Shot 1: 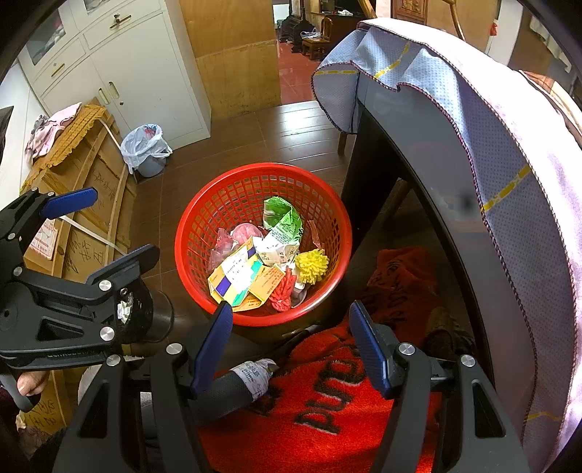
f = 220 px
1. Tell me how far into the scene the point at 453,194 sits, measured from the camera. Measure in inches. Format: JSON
{"value_in": 5.3}
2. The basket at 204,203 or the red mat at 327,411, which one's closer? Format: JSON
{"value": "red mat"}
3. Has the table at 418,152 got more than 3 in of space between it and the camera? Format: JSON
{"value": true}
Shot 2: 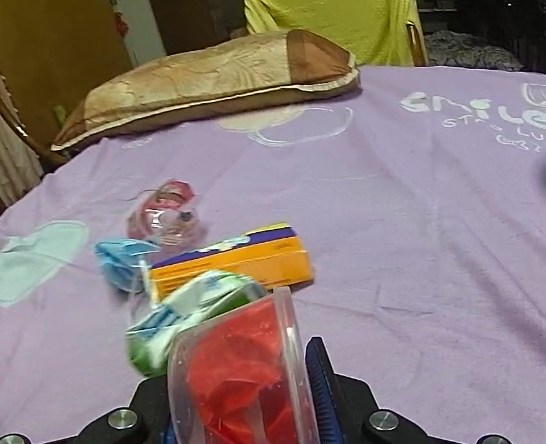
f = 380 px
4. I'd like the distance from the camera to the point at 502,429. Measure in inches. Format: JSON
{"value_in": 5.7}
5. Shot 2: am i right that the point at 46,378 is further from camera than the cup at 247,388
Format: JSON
{"value": true}
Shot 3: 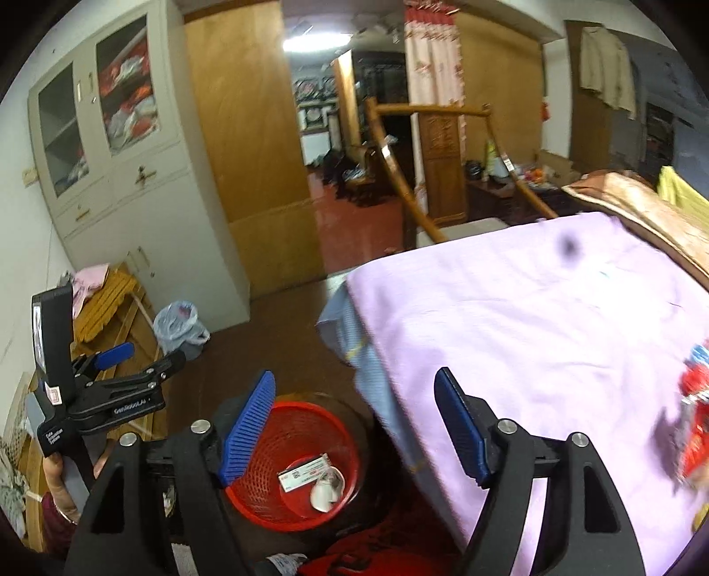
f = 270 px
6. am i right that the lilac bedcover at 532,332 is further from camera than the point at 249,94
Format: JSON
{"value": false}
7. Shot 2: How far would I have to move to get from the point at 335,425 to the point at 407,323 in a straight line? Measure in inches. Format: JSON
{"value_in": 6.2}
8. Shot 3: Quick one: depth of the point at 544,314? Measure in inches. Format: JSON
{"value_in": 9.4}
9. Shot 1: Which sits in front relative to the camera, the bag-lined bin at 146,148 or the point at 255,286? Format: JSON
{"value": "point at 255,286"}
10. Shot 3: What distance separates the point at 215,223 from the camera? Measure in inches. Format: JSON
{"value_in": 45.2}
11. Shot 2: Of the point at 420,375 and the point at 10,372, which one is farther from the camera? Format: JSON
{"value": "point at 10,372"}
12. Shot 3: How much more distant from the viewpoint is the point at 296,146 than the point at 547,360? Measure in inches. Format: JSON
{"value_in": 43.8}
